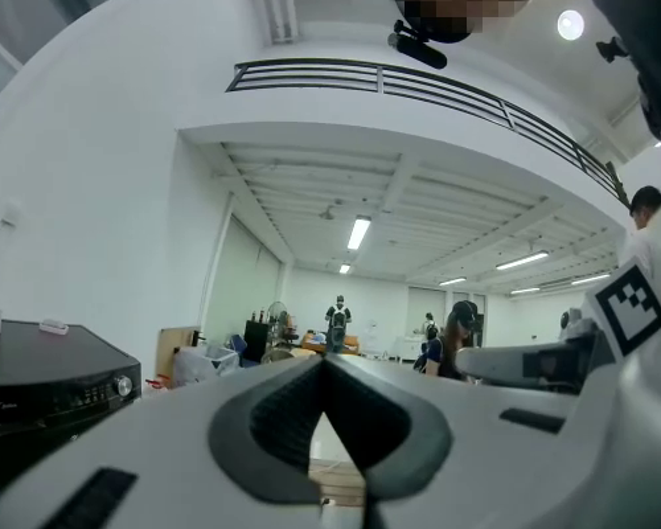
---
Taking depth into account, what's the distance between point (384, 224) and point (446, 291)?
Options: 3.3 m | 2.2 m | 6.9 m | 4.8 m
4.8 m
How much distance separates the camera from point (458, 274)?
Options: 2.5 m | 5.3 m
5.3 m
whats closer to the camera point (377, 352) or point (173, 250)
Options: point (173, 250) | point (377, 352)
point (173, 250)
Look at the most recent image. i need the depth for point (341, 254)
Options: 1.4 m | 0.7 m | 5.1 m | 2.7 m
5.1 m
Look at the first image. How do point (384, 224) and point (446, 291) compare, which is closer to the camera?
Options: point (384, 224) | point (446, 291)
point (384, 224)
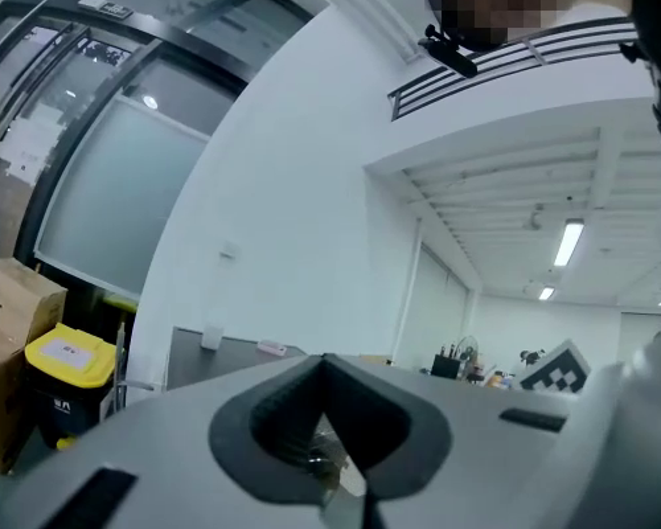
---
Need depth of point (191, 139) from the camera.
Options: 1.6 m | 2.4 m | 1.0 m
1.0 m
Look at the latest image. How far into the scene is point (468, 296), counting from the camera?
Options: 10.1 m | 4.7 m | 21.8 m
4.7 m
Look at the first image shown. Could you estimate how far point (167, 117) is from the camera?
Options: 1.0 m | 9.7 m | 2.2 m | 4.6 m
1.0 m
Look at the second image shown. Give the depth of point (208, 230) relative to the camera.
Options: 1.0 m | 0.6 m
1.0 m
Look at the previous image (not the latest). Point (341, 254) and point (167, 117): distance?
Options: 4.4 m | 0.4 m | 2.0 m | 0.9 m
4.4 m
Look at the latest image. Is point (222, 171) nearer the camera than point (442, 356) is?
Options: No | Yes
Yes
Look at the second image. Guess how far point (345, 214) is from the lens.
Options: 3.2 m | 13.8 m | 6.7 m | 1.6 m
1.6 m
